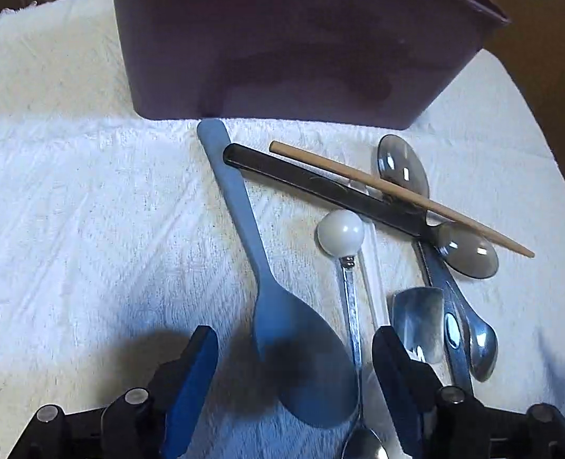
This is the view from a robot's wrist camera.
the black-handled spoon near x=351, y=195 distance from viewpoint: 162 millimetres
estimated depth of the purple utensil caddy near x=288, y=31: 121 millimetres
